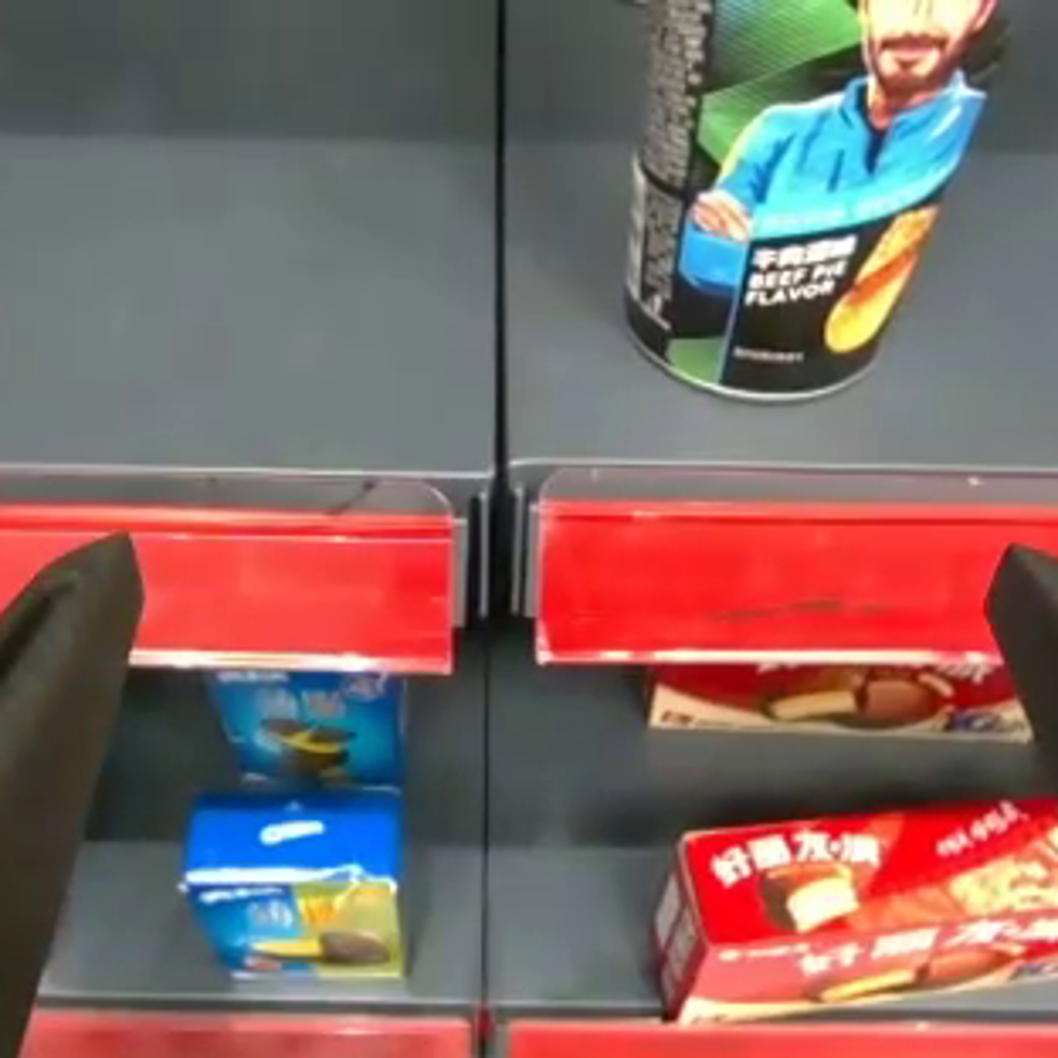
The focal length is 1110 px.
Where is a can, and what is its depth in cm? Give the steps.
Pixel: (818, 96)
Edges: (632, 200), (941, 200)
Apparent size = 941 - 632 = 309 px
Actual size ≈ 6.7 cm
Distance = focal length · actual size / apparent size = 1110 · 6.7 / 309 = 24.1 cm
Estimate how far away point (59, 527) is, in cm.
25.3
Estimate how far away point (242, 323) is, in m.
0.29
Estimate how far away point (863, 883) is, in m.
0.50
